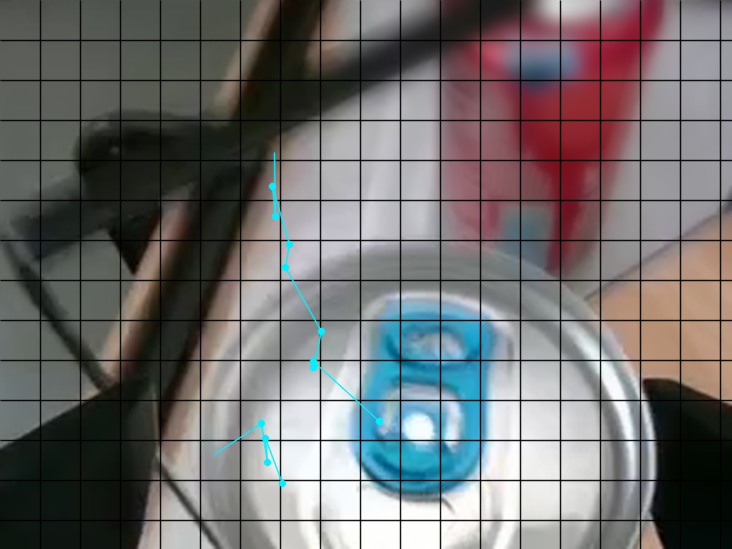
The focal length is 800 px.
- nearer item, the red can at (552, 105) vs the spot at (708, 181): the red can at (552, 105)
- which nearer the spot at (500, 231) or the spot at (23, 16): the spot at (500, 231)
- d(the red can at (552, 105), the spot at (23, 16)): 1928 mm
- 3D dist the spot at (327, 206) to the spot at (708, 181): 157 mm
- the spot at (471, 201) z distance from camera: 285 mm
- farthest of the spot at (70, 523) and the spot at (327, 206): the spot at (327, 206)
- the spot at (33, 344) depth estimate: 1334 mm
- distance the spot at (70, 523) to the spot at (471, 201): 223 mm
